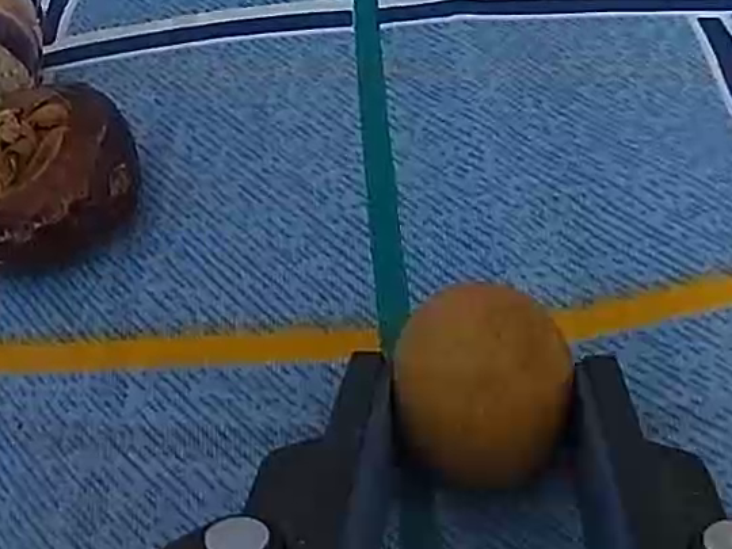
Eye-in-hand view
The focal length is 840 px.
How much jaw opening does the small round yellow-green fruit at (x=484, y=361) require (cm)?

Around 2.4cm, I'd say.

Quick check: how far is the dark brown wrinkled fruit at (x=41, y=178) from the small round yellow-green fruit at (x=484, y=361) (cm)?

roughly 8.1cm

